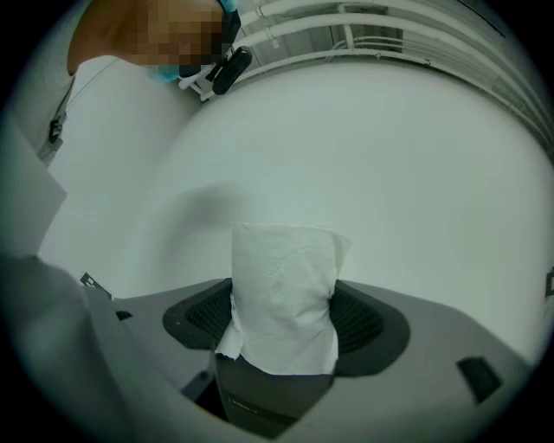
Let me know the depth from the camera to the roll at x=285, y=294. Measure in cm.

7.2 cm.

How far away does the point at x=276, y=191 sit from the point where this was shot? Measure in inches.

9.9 in.

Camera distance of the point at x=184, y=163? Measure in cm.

47.7 cm.

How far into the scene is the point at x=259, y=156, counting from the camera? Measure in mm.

310 mm.

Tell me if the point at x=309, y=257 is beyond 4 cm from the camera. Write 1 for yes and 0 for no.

1

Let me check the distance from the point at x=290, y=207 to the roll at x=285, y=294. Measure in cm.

17.2 cm.

